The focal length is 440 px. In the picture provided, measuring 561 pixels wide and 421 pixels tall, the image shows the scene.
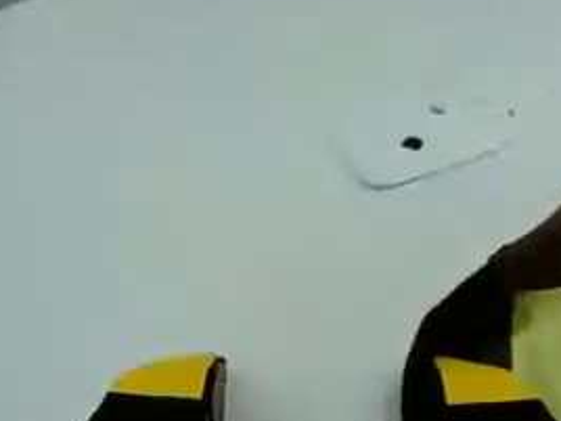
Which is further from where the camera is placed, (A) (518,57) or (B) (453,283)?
(A) (518,57)

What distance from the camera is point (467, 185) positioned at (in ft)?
0.585

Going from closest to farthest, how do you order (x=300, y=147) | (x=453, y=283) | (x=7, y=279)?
(x=453, y=283)
(x=7, y=279)
(x=300, y=147)

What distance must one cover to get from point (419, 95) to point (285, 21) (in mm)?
153

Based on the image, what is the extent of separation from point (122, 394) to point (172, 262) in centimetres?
8.0

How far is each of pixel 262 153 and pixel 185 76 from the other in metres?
0.109

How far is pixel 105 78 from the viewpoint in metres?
0.295

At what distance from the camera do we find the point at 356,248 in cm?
16.2

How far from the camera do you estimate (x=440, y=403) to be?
0.079 metres

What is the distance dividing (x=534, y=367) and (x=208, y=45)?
0.973 ft

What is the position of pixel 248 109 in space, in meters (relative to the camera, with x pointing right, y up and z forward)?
(-0.018, 0.055, 0.240)

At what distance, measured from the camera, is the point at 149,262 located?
0.169 m

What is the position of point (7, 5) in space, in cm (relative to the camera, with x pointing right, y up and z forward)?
(-143.6, 98.6, 178.2)

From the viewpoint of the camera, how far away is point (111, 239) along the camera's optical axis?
17.9 centimetres

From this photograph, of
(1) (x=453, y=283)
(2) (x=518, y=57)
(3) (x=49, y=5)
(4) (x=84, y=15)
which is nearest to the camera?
(1) (x=453, y=283)

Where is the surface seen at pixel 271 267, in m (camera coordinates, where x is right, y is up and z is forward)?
(-0.004, -0.020, 0.161)

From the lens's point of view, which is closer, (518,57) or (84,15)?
(518,57)

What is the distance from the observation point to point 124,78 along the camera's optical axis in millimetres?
290

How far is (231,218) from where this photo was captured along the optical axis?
0.593 feet

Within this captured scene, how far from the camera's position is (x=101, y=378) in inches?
5.26

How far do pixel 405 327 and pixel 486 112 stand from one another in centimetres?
14.1

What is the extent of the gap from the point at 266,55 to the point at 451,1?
195mm
